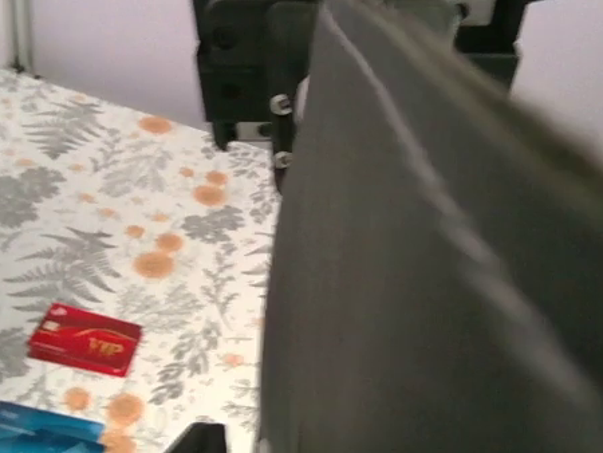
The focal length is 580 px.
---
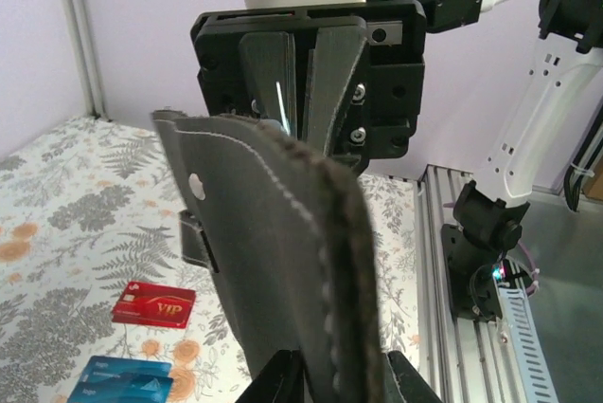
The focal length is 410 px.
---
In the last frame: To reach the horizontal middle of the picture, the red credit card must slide right.
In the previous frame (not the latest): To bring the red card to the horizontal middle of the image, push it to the right.
